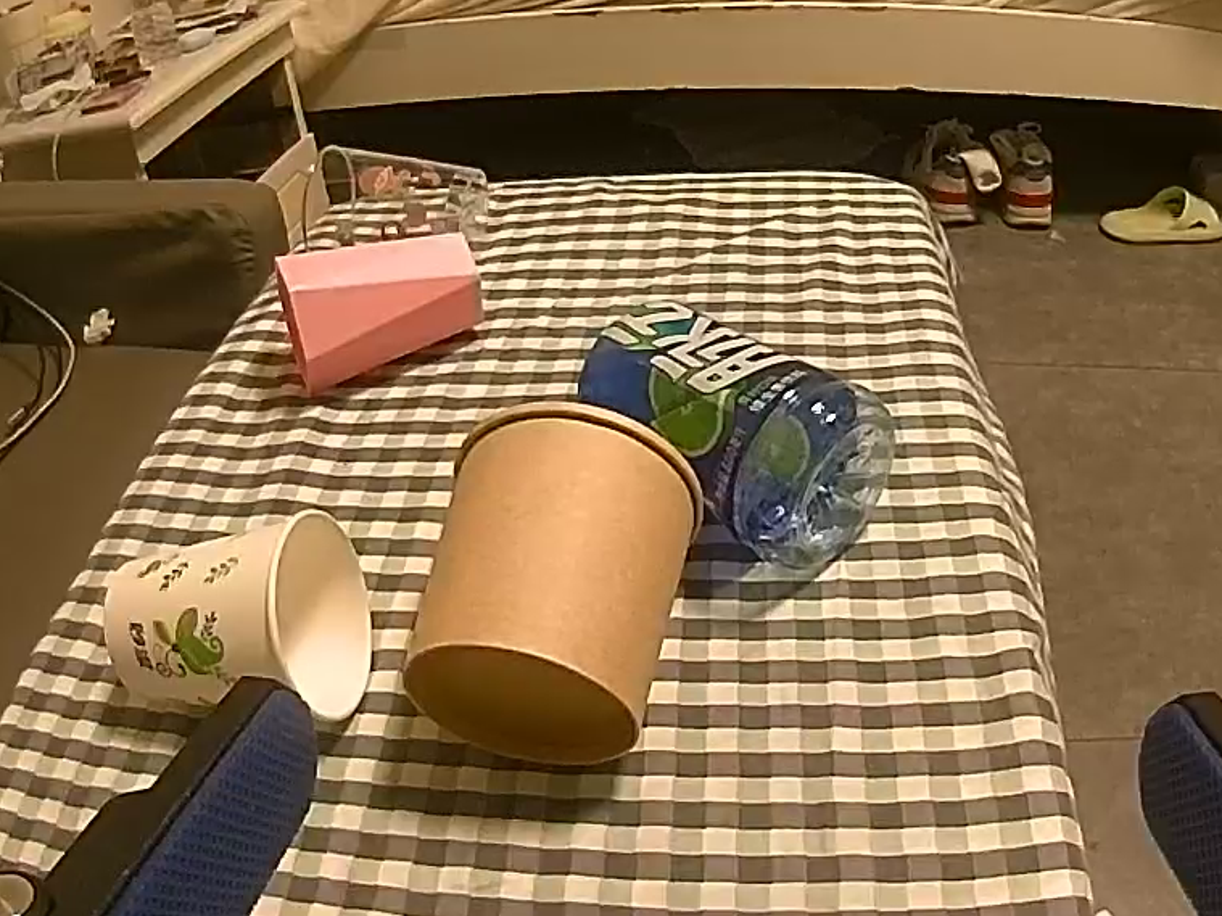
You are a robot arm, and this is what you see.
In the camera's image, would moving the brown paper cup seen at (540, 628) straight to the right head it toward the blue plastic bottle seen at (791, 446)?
yes
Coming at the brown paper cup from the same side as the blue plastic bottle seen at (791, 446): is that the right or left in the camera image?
right
